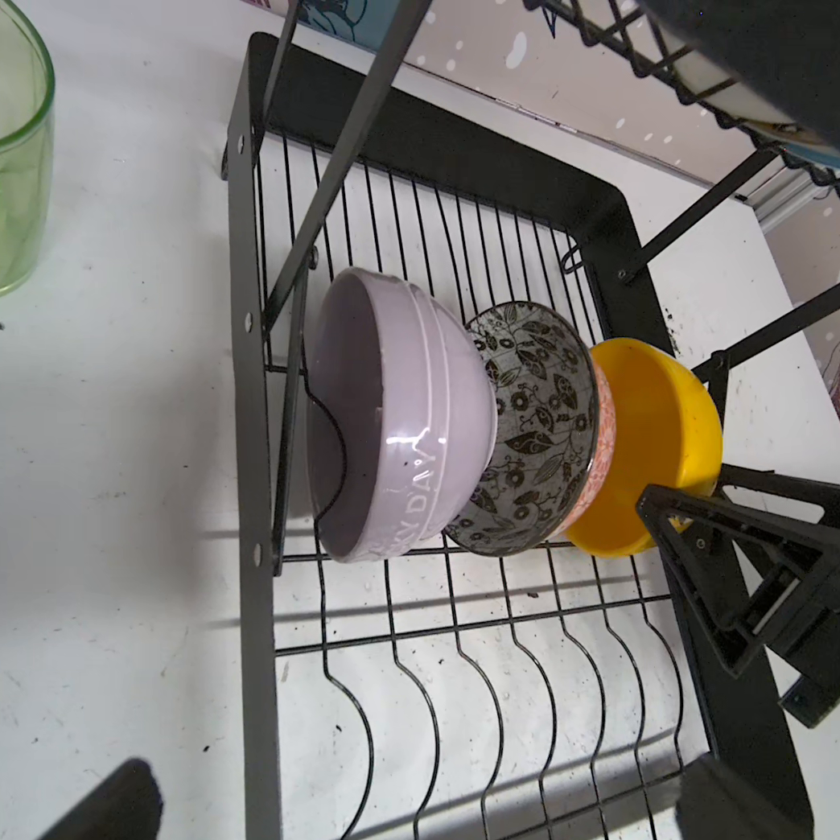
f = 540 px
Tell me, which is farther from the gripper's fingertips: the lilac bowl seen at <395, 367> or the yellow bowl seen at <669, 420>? yellow bowl
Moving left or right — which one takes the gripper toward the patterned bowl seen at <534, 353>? right
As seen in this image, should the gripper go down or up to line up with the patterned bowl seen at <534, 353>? up
